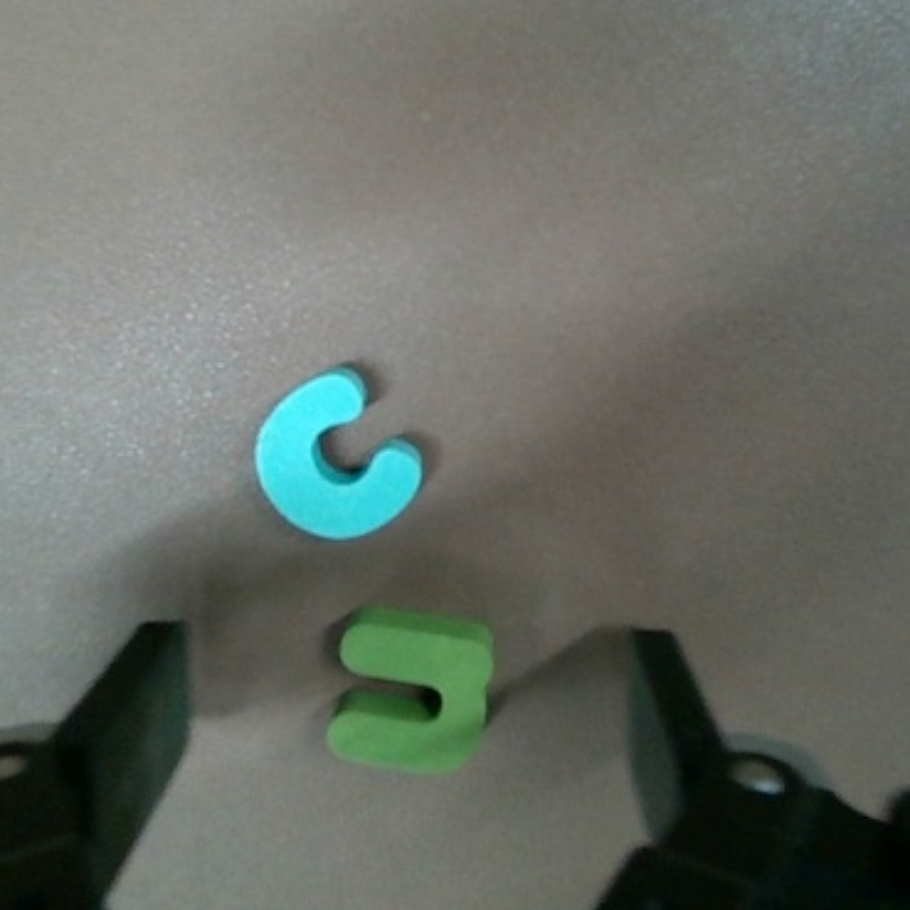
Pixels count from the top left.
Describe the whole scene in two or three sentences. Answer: Two small, chunky letter-shaped pieces, one turquoise and one green, lie on a plain greyish-brown surface. The dark fingers of a gripper reach in from the lower left and lower right, on either side of the green piece. Soft shadows fall across the surface.
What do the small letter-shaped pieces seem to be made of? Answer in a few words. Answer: Foam, or possibly painted wood
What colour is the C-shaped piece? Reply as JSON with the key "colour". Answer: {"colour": "light blue"}
